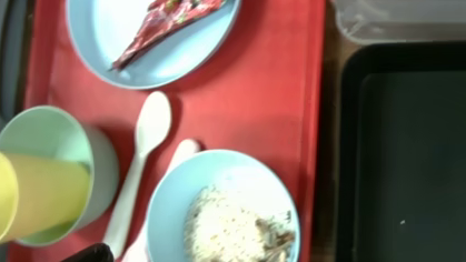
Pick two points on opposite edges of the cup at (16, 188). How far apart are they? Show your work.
True span: about 6.4 cm
Edge pixels: (8, 241), (22, 155)
Span in pixels = sqrt((22 - 8)^2 + (241 - 155)^2) = 87 px
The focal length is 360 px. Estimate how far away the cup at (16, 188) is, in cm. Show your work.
Distance = focal length * true span / span in pixels = 360 * 6.4 / 87 = 26.5 cm
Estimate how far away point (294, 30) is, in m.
0.301
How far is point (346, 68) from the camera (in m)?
0.248
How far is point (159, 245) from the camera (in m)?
0.286
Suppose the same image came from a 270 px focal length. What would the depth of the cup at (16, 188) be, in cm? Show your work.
Distance = focal length * true span / span in pixels = 270 * 6.4 / 87 = 19.9 cm
